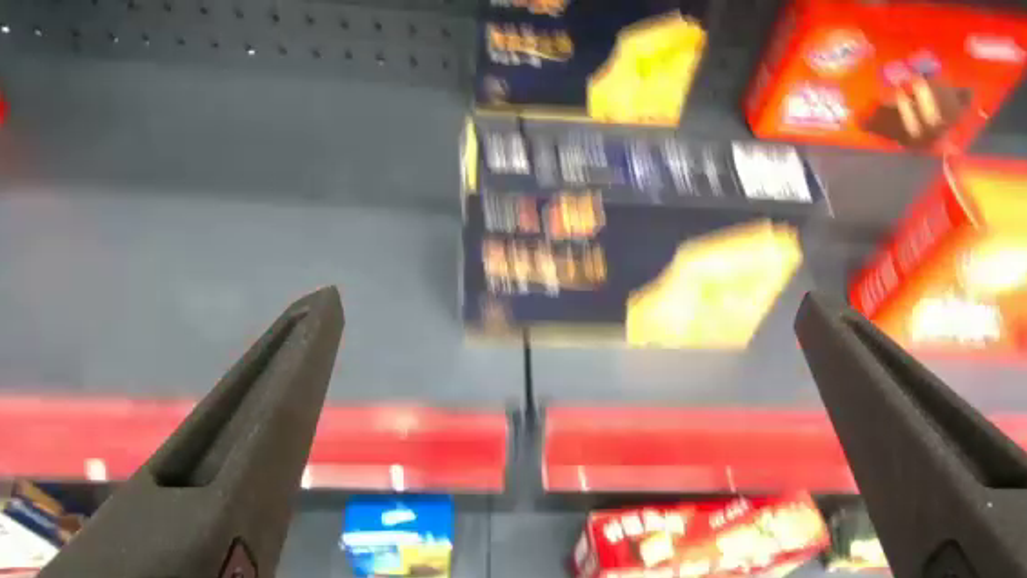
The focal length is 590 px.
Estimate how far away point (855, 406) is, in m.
0.102
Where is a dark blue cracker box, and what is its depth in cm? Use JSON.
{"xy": [398, 526], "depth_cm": 53.5}
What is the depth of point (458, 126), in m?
0.428
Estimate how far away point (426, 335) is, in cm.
31.6
